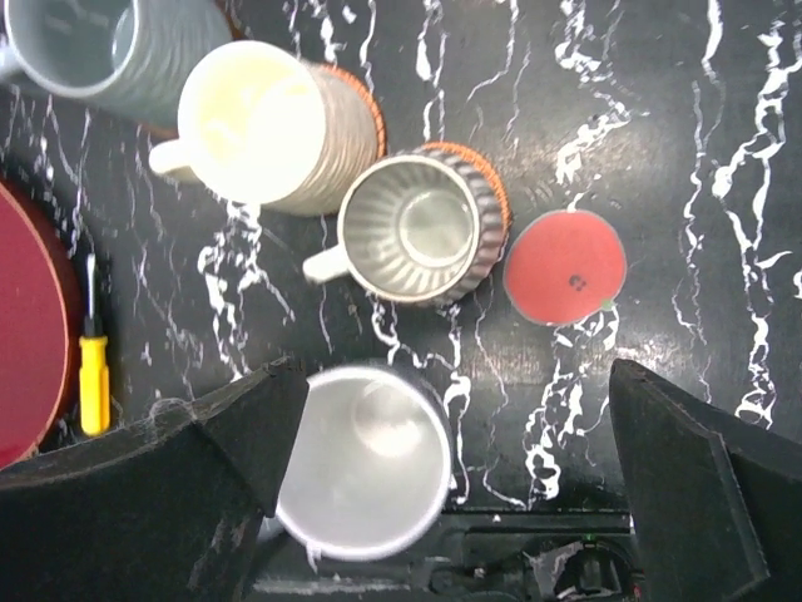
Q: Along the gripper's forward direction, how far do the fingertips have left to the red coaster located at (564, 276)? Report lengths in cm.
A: 18.7
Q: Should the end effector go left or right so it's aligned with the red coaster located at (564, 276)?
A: right
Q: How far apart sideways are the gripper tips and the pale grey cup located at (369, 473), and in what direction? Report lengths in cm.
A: left: 3.7
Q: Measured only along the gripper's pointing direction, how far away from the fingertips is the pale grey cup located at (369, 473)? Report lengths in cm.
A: 0.6
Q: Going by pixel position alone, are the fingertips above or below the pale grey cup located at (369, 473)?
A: above
